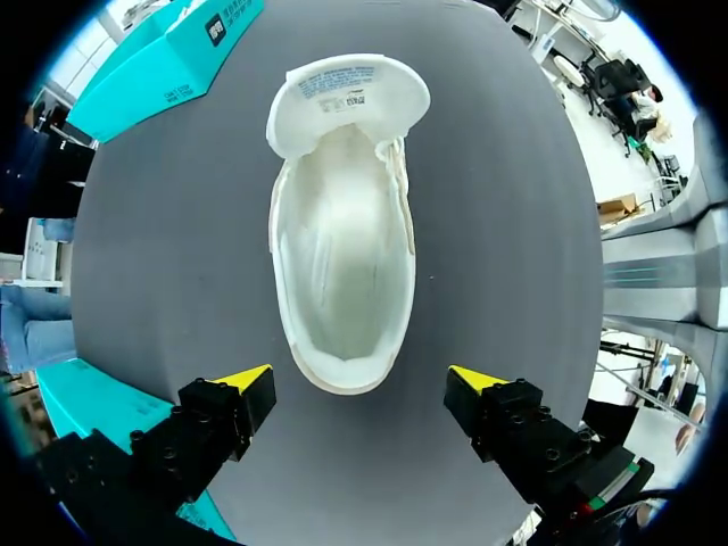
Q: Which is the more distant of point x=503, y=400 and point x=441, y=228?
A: point x=441, y=228
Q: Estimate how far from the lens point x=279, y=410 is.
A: 216 mm
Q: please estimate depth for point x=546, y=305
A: 242 mm
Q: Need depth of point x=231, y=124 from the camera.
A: 220 mm
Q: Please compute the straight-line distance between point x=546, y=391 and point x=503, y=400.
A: 308 mm
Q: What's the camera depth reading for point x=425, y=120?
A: 237 mm
